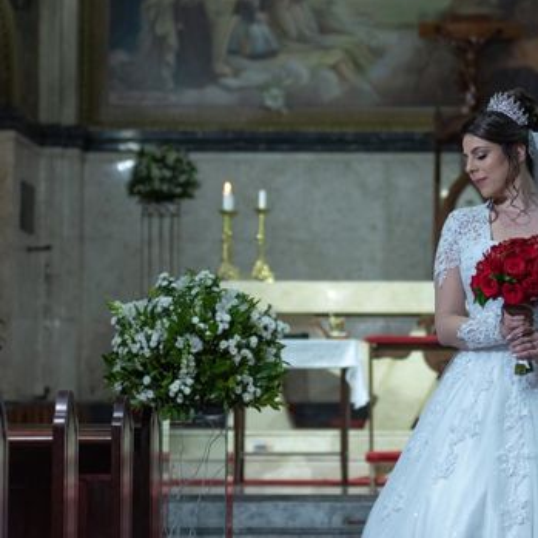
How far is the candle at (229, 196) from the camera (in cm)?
1621.9
